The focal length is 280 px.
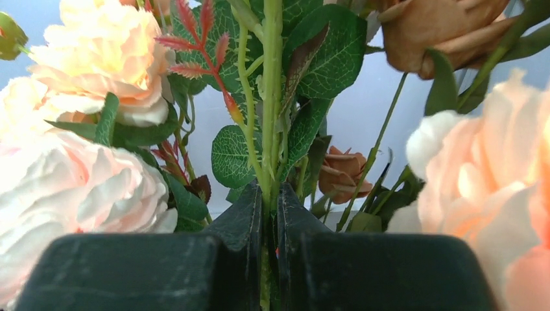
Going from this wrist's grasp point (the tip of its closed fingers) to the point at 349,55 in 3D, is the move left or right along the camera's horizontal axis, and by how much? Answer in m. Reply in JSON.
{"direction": "right", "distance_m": 0.029}

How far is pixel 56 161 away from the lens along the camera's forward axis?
0.273ft

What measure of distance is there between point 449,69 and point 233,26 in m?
0.079

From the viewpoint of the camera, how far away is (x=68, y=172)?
3.27 inches

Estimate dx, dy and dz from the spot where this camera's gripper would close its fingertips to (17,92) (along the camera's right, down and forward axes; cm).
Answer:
(-16.7, -5.8, 3.2)

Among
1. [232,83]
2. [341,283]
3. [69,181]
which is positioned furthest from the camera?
[232,83]

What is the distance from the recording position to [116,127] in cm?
13.0

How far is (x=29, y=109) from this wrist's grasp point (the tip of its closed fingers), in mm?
168

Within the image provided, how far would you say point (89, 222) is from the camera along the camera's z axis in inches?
3.20

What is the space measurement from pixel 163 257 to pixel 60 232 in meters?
0.064

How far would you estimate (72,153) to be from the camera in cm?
8.9

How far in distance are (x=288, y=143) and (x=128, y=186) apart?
61 millimetres

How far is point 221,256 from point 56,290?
0.018m

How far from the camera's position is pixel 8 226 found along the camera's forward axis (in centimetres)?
7.1

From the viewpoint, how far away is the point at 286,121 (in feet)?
0.353

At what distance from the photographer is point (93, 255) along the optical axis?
0.032 metres

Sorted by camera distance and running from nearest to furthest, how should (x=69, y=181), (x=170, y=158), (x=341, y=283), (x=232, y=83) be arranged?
1. (x=341, y=283)
2. (x=69, y=181)
3. (x=232, y=83)
4. (x=170, y=158)

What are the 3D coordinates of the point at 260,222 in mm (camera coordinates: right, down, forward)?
(-5, 22, 92)

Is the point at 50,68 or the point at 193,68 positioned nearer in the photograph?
the point at 193,68

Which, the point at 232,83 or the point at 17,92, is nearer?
the point at 232,83

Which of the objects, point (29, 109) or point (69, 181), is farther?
point (29, 109)

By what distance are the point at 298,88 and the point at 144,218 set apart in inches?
2.87

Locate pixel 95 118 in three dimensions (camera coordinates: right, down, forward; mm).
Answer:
(-86, -18, 132)

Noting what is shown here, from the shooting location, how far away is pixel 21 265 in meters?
0.072

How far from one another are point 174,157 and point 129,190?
82mm

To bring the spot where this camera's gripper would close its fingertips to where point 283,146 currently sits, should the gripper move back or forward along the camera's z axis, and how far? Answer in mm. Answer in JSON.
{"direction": "back", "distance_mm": 37}

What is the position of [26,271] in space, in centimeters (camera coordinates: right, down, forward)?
(-6.6, 3.0, 7.3)
